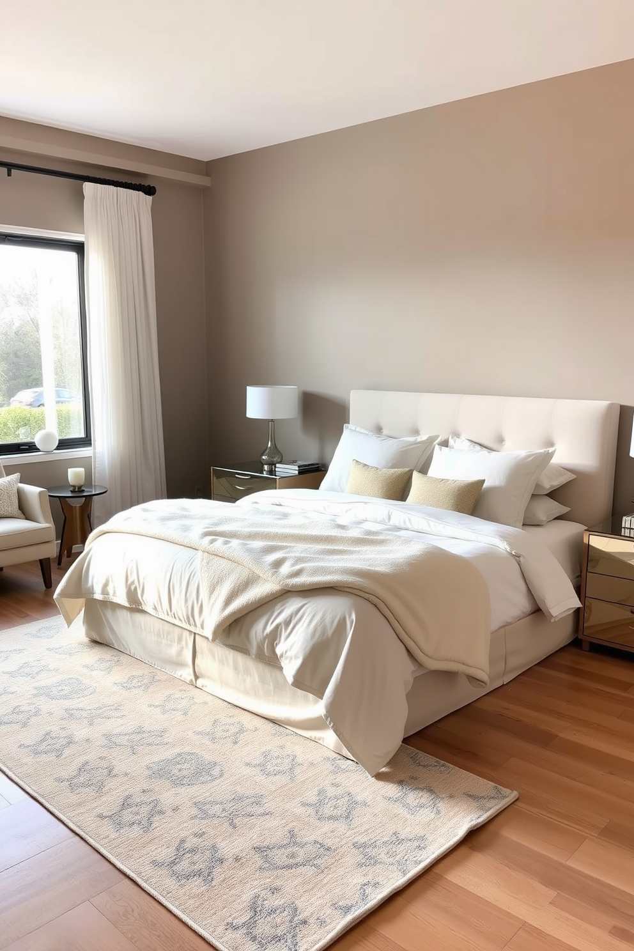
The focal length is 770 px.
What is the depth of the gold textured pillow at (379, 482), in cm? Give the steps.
Edges: (349, 476), (407, 485)
True size ≈ 31.7 cm
Size in the image = √((407 − 349)² + (485 − 476)²) = 59 px
Depth = focal length × true size / size in the image = 770 × 31.7 / 59 = 413.7 cm
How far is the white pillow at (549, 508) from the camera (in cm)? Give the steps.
Edges: (525, 510), (570, 510)
True size ≈ 22.5 cm
Size in the image = 570 − 525 = 45 px
Depth = focal length × true size / size in the image = 770 × 22.5 / 45 = 385.0 cm
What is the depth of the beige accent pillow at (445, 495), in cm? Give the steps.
Edges: (411, 484), (477, 497)
True size ≈ 32.9 cm
Size in the image = √((477 − 411)² + (497 − 484)²) = 67 px
Depth = focal length × true size / size in the image = 770 × 32.9 / 67 = 378.1 cm
